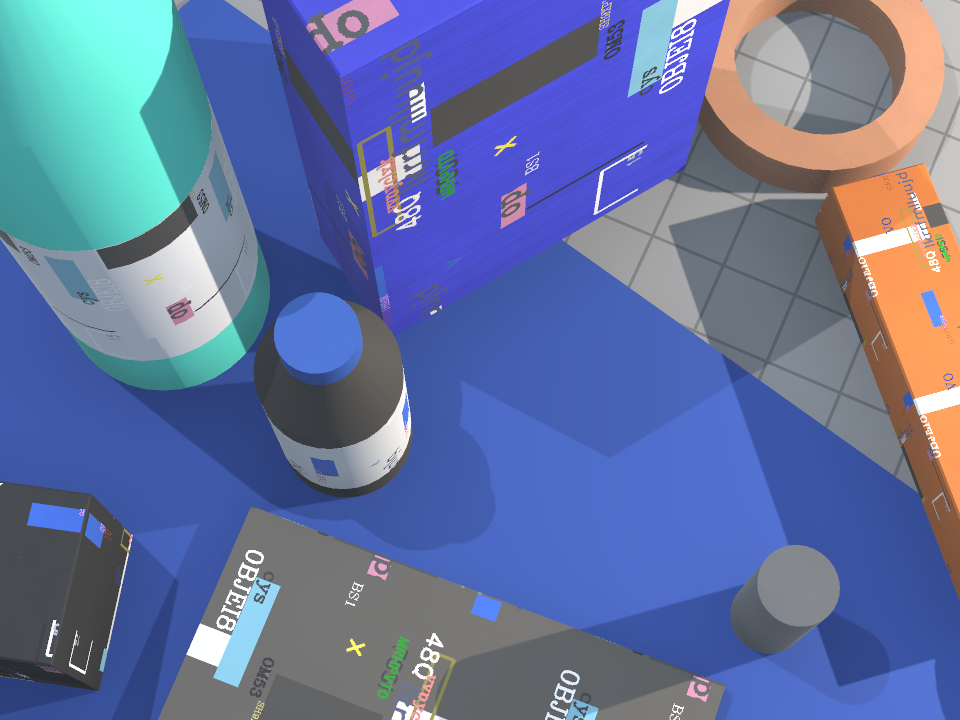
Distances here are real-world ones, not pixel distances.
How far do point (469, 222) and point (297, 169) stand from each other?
0.124 m

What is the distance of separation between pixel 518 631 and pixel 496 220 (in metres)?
0.165

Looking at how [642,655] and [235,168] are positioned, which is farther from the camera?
[235,168]

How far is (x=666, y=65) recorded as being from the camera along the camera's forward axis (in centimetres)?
59.5

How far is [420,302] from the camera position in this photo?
0.666 meters

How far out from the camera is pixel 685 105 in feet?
2.107

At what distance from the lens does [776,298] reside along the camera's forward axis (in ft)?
2.272

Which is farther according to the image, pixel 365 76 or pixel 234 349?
pixel 234 349

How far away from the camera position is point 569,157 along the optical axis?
0.620 meters

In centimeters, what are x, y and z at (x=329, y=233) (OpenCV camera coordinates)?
(-6.3, -5.3, 66.8)

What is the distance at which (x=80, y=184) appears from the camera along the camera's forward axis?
1.596 feet

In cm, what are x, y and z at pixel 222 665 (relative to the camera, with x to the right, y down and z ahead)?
(-10.3, 12.2, 63.1)

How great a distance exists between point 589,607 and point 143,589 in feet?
0.601

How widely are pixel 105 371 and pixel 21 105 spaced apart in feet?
0.801

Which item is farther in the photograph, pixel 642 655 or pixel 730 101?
pixel 730 101

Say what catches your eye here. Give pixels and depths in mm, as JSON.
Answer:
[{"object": "cylinder", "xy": [785, 599], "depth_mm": 580}]

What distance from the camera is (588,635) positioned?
63.5 cm

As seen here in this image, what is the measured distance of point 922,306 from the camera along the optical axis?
0.650 meters
